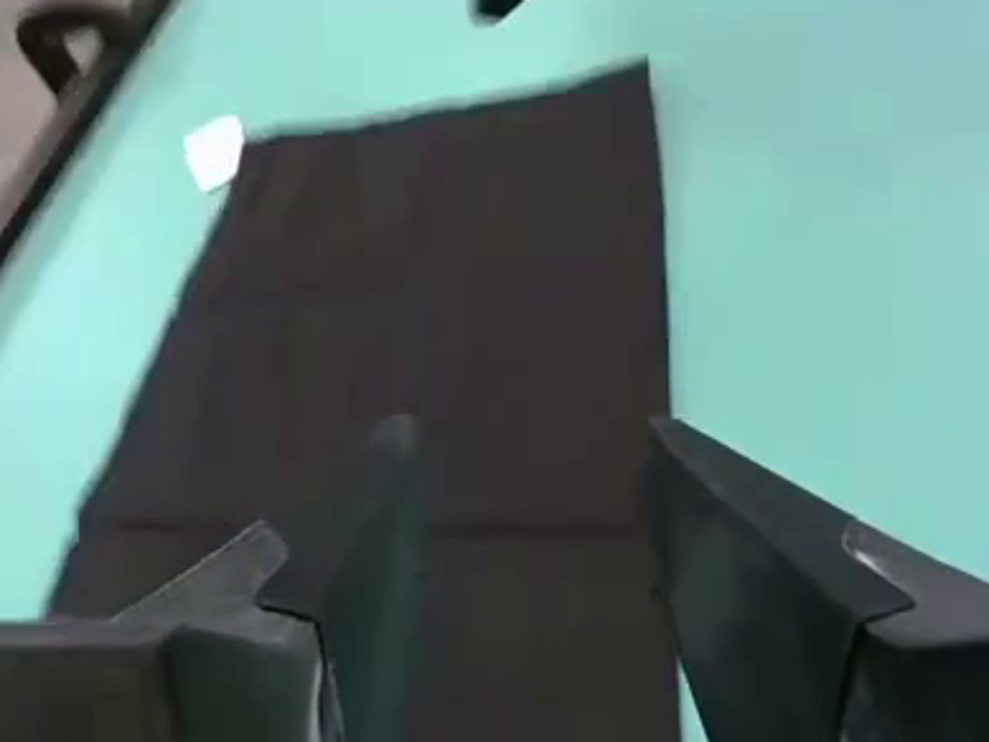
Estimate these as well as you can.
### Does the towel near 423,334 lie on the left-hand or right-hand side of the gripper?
left

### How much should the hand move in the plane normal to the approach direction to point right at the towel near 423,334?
left 23 mm / down 67 mm

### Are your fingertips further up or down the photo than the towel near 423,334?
down

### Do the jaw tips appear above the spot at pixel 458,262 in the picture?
no

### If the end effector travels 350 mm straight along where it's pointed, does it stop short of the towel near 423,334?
no

